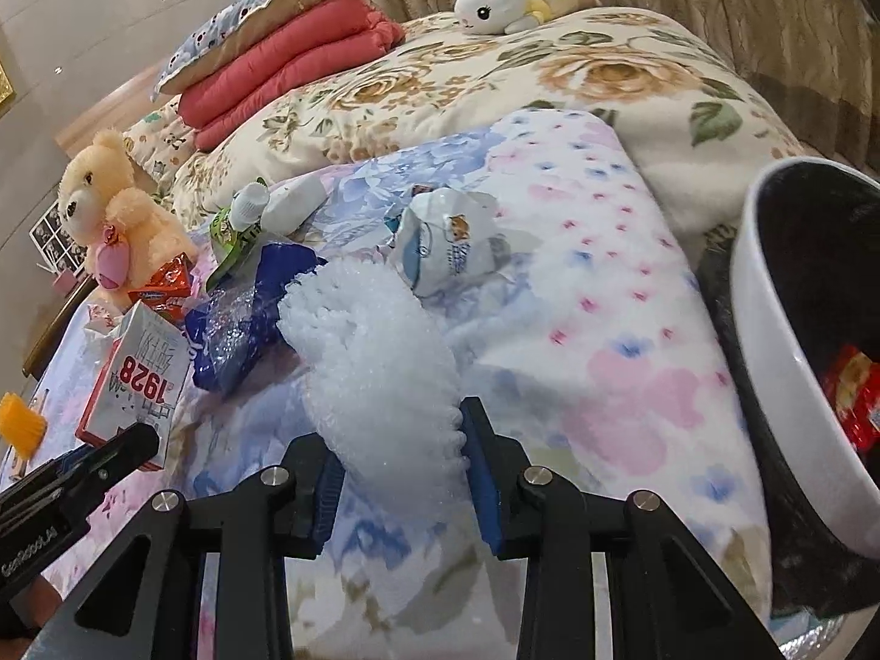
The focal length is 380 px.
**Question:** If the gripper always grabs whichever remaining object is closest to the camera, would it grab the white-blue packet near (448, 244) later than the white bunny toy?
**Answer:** No

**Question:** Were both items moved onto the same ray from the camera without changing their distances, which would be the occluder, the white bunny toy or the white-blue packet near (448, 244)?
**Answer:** The white-blue packet

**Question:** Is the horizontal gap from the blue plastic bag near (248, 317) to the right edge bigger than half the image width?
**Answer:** Yes

